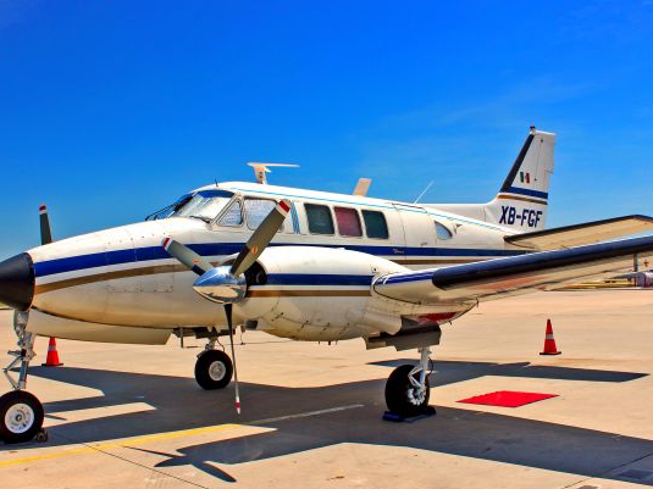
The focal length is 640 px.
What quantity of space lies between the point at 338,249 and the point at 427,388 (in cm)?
237

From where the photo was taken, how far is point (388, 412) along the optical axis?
9.08 meters

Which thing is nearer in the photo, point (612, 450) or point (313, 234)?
point (612, 450)

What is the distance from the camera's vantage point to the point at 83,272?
27.8 feet

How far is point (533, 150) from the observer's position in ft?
52.7

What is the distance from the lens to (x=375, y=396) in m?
10.8

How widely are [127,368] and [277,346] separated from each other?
5.16 m

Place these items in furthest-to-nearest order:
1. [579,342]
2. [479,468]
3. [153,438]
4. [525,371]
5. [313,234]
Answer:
[579,342] → [525,371] → [313,234] → [153,438] → [479,468]

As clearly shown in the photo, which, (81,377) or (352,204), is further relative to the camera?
(81,377)

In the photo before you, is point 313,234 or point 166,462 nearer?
point 166,462

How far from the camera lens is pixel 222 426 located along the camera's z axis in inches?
346

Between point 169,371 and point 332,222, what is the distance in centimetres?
635

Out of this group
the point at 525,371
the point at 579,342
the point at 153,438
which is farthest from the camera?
the point at 579,342

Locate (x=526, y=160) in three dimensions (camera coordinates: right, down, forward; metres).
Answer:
(4.95, -2.08, 15.90)

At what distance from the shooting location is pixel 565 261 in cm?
772

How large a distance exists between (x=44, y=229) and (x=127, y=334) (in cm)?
224

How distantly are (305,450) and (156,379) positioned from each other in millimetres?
6876

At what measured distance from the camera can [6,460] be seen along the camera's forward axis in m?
7.22

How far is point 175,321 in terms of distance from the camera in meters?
9.55

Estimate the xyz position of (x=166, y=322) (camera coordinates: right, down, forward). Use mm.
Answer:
(-2360, 1154, 9527)

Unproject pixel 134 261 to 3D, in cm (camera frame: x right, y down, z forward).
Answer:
(-266, 24, 896)

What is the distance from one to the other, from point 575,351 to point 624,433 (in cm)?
875

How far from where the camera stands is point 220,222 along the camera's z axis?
32.1 feet
